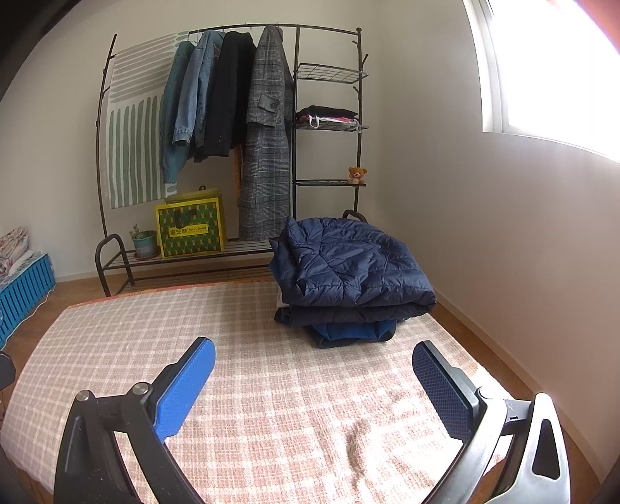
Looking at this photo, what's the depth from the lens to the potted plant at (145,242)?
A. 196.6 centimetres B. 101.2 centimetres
B
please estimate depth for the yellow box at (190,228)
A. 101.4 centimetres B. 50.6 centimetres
A
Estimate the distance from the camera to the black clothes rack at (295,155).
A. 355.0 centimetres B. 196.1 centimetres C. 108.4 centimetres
C
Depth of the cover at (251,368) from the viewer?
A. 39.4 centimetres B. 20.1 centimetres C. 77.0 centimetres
A
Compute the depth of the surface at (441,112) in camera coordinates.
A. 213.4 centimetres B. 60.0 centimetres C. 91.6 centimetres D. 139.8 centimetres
C
